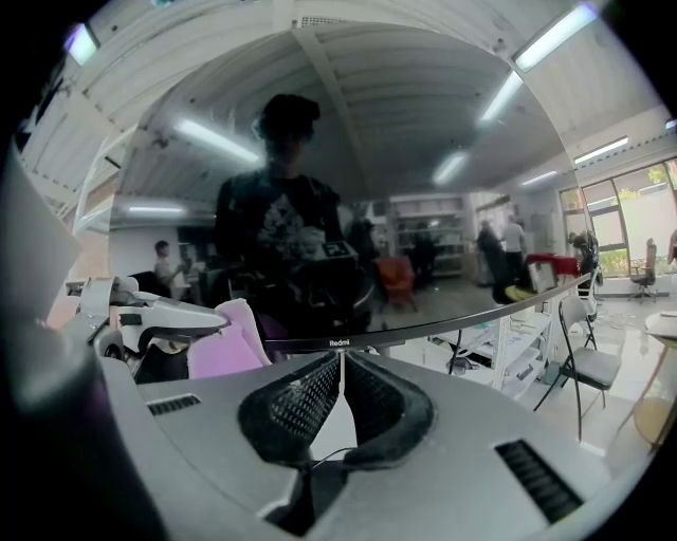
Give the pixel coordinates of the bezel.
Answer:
(423, 331)

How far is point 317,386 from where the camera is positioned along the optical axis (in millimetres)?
78

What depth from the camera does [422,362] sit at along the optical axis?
2.409ft

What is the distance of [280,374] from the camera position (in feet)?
0.22

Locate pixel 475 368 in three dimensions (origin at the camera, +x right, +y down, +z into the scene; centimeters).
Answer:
(63.2, 45.1, 55.1)

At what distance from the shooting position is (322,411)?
8.1 cm

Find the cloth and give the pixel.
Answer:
[217, 352]

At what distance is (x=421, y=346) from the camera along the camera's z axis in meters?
0.94

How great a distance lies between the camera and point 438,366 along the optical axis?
2.167ft

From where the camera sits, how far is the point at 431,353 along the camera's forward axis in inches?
31.89

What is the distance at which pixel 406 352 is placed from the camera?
91.1 centimetres
